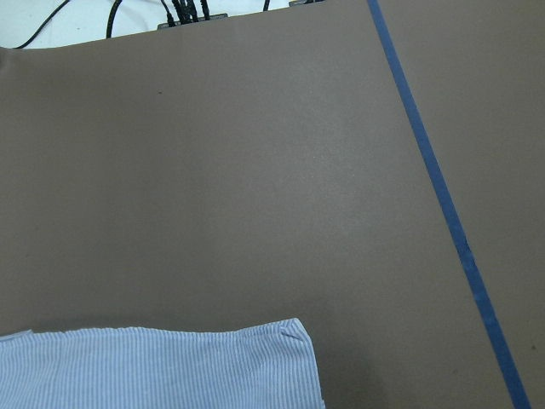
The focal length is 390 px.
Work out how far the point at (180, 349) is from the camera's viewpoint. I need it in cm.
26.9
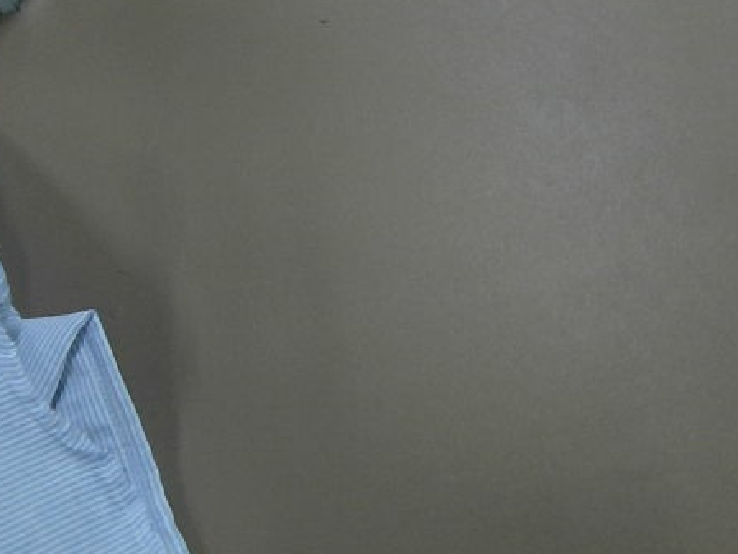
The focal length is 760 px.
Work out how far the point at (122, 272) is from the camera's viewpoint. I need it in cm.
34.9
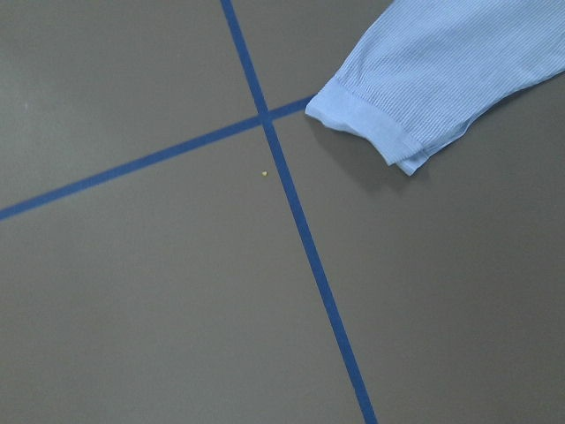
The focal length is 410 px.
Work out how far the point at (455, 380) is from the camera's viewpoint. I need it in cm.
35.0
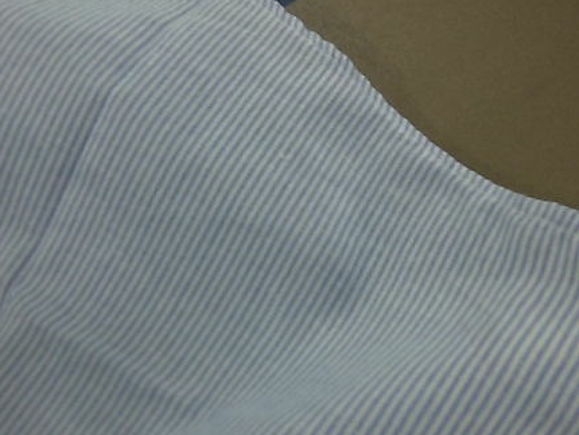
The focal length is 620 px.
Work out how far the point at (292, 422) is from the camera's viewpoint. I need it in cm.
16.0
